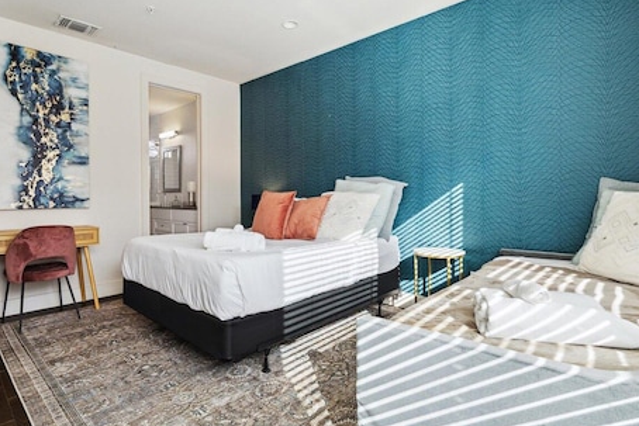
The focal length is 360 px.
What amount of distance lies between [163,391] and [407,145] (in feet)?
9.47

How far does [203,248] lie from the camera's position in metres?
2.58

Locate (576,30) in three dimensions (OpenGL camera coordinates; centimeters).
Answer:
(181, 131, -269)

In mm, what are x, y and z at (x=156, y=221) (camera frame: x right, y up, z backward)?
(-2741, -132, -5805)

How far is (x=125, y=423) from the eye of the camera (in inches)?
67.2

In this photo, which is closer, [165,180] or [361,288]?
[361,288]

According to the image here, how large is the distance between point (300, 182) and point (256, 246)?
2035mm

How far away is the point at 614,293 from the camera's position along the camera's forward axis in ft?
5.78

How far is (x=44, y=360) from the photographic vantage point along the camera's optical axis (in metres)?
2.31

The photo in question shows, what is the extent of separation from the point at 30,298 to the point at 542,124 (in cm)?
478

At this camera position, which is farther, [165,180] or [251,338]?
[165,180]

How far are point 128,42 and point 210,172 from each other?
6.15 ft

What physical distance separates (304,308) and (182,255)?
2.93 feet

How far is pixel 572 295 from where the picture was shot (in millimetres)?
1449

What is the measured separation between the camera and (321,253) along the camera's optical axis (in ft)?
8.51

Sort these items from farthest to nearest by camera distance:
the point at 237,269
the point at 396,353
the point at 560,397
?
1. the point at 237,269
2. the point at 396,353
3. the point at 560,397

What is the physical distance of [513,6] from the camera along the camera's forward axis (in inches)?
116

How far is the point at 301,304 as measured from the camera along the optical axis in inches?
96.5

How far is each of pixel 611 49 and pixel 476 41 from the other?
92 centimetres

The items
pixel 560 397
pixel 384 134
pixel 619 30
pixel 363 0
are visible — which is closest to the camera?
pixel 560 397

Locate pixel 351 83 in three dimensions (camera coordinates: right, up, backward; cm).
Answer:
(33, 144, -398)

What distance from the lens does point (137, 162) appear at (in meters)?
4.10

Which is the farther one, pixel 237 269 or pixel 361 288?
pixel 361 288
